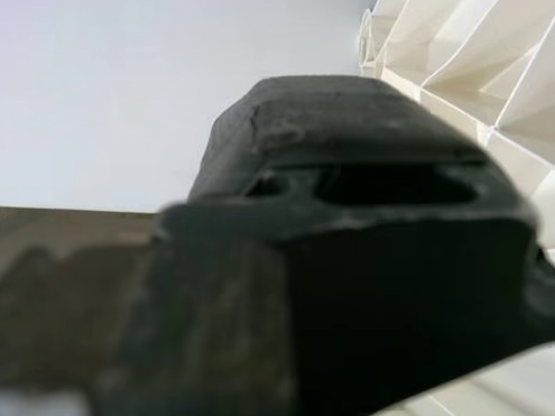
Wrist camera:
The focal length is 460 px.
<question>what's the real distance the point at x=275, y=31 to the point at x=379, y=118
Roughly is fine.</question>
<answer>454 mm</answer>
<question>In this picture, how far from the camera is the point at x=379, y=118? Roughly is fine.</question>
<answer>96 mm</answer>
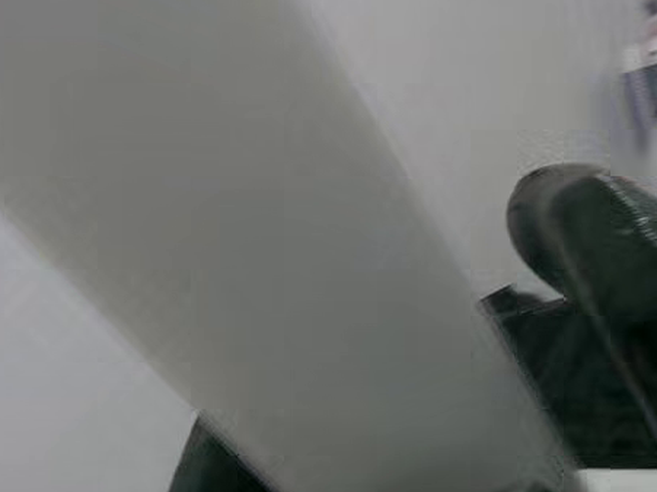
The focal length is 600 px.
<question>what's the real distance the point at x=181, y=63 to the point at x=362, y=386
Roughly is fine.</question>
<answer>42 mm</answer>
<question>In this picture, how far from the camera is the point at x=70, y=38? Roughly is fine.</question>
<answer>68 mm</answer>
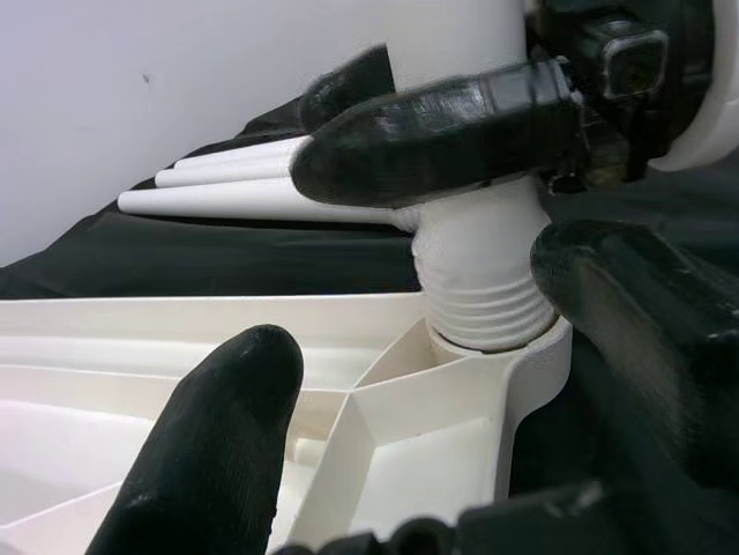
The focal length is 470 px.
<question>what's the real distance the point at x=493, y=357 to the point at x=404, y=441
Roughly is fine.</question>
<answer>48 mm</answer>
<question>In this picture, how far from the camera is the point at x=552, y=158? Roughly is fine.</question>
<answer>112 mm</answer>
